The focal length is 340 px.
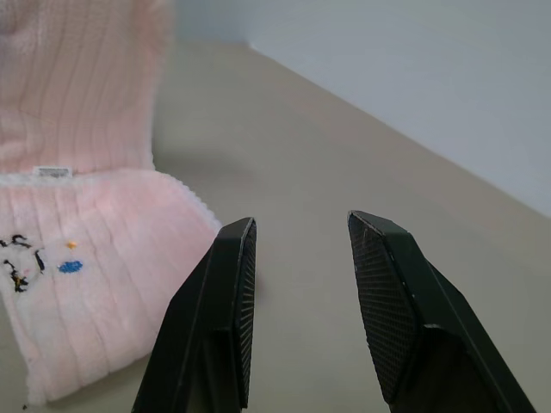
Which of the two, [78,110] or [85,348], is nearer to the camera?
[85,348]

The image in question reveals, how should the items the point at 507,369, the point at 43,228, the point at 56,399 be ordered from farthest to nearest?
the point at 43,228 > the point at 56,399 > the point at 507,369

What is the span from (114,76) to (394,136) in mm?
488

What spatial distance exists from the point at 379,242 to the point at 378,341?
0.022 m

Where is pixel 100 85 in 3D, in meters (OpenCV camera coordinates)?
(-0.122, -0.086, 0.240)

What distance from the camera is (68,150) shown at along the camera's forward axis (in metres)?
0.251

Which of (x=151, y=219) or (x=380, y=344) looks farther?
(x=151, y=219)

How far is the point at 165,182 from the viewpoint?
0.879ft

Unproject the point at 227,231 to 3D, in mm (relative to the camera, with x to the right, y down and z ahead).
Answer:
(-11, 6, 83)

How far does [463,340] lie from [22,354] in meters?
0.196

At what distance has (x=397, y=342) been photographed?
65 millimetres

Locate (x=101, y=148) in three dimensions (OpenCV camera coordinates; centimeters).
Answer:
(-13.3, -4.5, 26.4)

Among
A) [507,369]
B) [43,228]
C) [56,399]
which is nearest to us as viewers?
[507,369]

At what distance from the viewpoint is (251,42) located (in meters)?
0.819

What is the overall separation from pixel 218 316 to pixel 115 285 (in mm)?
157

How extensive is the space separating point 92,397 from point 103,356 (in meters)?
0.018

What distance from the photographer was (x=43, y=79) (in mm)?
219

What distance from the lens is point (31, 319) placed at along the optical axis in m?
0.173

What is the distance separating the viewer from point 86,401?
15.7 centimetres

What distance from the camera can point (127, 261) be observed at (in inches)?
8.12

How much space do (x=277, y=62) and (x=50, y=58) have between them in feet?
2.114

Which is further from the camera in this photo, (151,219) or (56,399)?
(151,219)

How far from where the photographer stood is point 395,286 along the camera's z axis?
0.066 m
